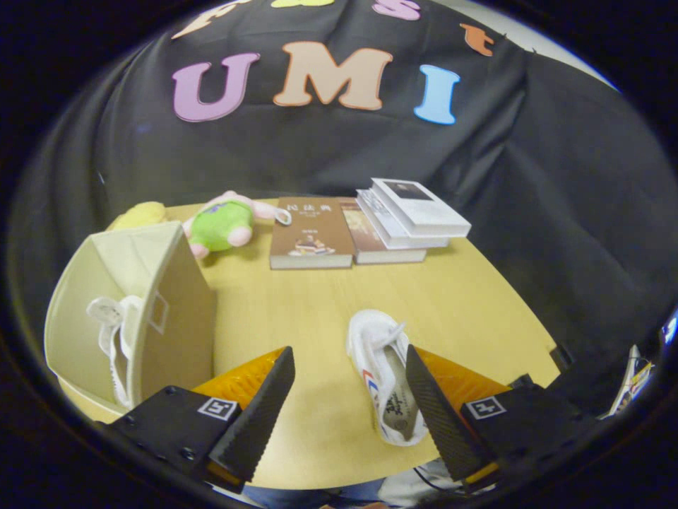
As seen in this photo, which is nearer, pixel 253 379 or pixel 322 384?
pixel 253 379

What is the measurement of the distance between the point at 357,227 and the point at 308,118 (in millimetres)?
502

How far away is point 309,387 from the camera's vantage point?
0.884ft

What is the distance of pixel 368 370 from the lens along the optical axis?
0.258 m

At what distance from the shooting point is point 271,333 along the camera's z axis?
33.8cm

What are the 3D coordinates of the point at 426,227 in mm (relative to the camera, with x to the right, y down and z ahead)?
(185, -67, 469)

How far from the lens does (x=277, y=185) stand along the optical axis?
2.757 feet

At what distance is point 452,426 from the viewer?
0.179 feet

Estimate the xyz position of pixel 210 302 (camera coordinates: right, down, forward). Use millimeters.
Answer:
(-217, 89, 337)

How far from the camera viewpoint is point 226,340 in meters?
0.311

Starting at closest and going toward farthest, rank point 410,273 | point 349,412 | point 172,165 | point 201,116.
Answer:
point 349,412 → point 410,273 → point 201,116 → point 172,165

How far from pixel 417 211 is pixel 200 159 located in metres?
0.791

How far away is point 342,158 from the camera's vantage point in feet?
2.603

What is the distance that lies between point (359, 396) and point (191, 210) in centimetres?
72.7

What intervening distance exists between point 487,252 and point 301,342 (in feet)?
3.364

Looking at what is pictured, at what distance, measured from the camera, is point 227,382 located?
0.294 feet

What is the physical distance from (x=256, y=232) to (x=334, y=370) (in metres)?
0.399

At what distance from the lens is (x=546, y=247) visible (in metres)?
0.659

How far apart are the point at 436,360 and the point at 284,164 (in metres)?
0.849

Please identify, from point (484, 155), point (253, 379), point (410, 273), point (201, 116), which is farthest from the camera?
point (484, 155)

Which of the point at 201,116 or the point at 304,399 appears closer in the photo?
the point at 304,399

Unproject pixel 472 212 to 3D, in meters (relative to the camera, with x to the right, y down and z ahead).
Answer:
(0.646, -0.243, 0.979)

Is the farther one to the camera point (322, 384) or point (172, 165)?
point (172, 165)
